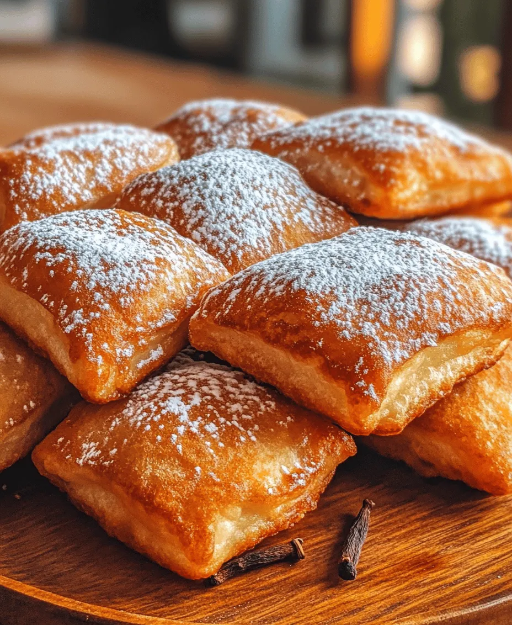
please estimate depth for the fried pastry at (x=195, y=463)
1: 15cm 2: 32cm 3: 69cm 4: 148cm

2: 32cm

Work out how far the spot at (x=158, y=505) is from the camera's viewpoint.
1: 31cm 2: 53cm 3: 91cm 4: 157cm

1: 31cm

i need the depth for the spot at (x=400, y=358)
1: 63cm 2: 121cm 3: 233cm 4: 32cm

4: 32cm

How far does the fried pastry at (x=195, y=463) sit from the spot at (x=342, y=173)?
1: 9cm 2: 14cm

2: 14cm

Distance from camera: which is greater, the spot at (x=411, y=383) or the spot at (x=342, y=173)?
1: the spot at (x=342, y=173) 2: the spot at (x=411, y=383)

1: the spot at (x=342, y=173)

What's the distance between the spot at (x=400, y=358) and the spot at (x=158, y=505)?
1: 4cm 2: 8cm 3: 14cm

2: 8cm

